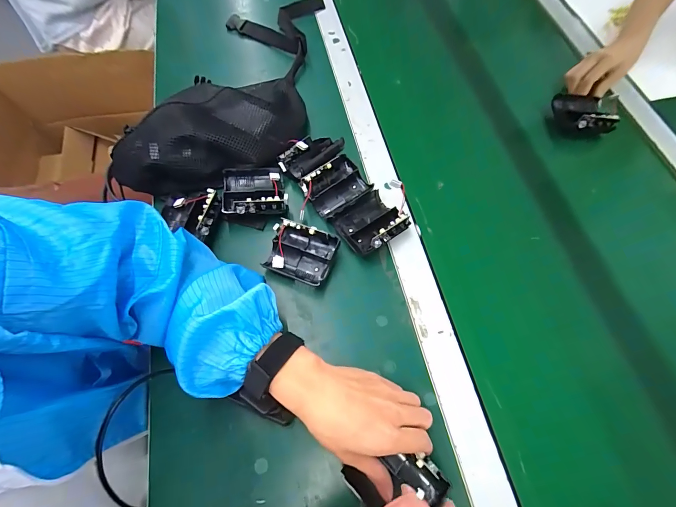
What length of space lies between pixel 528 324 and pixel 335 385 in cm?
50.1

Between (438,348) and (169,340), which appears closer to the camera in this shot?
(169,340)

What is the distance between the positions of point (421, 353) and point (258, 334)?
0.18m

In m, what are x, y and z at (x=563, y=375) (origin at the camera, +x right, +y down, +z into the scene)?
(0.409, 0.222, 0.595)

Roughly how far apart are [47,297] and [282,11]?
0.62 meters

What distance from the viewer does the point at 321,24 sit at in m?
0.62

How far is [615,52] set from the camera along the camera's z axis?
510 millimetres

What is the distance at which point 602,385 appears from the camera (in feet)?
1.87

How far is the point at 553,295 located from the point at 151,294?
664mm

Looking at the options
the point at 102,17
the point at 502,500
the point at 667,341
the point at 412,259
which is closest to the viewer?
the point at 502,500

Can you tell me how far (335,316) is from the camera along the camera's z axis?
39.0 centimetres

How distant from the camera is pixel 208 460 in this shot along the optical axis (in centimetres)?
32.5

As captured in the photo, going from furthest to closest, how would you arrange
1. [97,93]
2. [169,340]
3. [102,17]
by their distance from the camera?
[97,93] > [102,17] > [169,340]

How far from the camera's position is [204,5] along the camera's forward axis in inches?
26.46

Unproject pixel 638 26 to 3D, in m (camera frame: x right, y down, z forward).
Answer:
(0.488, -0.369, 0.533)

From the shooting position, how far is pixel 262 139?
1.434ft

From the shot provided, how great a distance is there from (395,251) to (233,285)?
20.1 cm

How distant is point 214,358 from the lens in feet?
0.94

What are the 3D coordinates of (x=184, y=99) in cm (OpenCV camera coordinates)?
(-20.0, -20.2, 42.8)

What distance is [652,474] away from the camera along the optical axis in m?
0.49

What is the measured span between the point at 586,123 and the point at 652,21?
0.789 feet

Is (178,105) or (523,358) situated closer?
(178,105)
